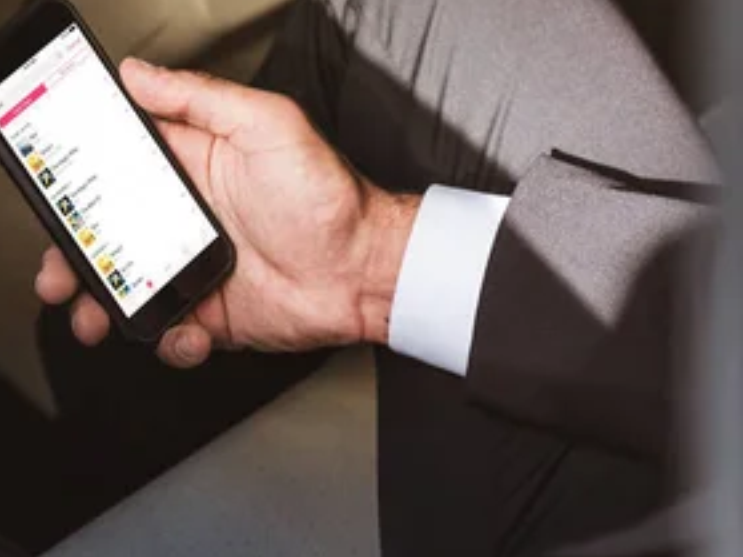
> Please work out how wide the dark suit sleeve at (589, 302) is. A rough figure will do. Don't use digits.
one hundred fifteen millimetres
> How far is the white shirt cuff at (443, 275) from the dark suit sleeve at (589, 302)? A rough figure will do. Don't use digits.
seventy-four millimetres
